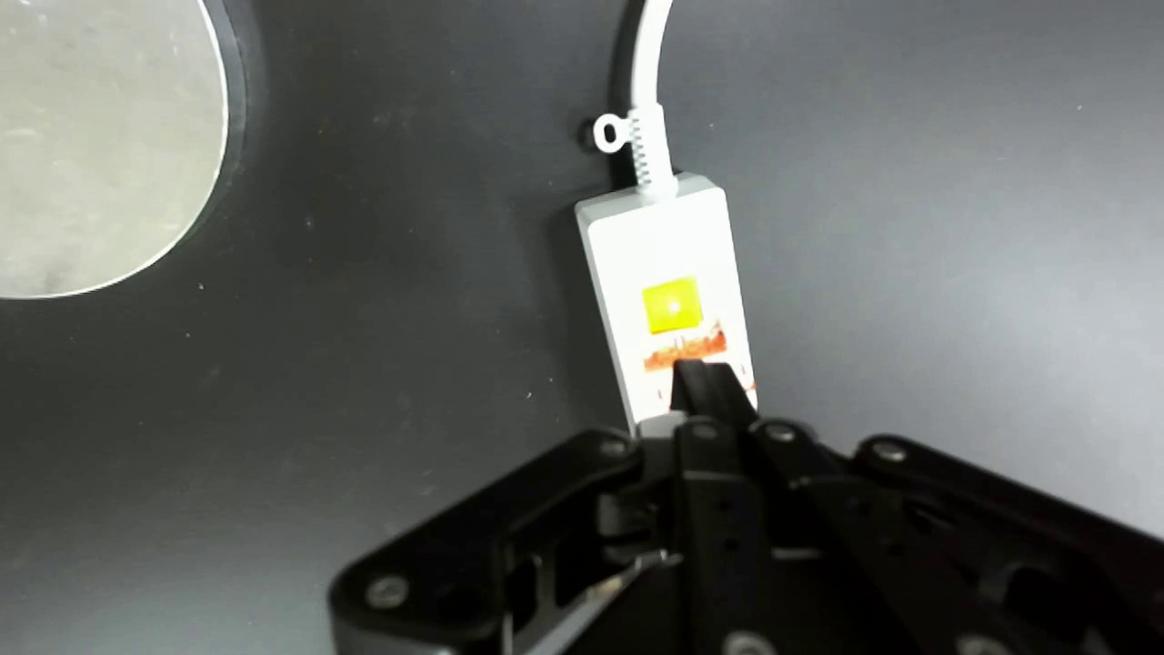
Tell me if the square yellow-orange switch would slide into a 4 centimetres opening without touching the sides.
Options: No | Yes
Yes
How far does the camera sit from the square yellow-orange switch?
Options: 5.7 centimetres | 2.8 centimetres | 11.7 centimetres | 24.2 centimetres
24.2 centimetres
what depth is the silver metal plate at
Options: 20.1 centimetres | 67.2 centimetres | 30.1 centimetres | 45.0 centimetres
20.1 centimetres
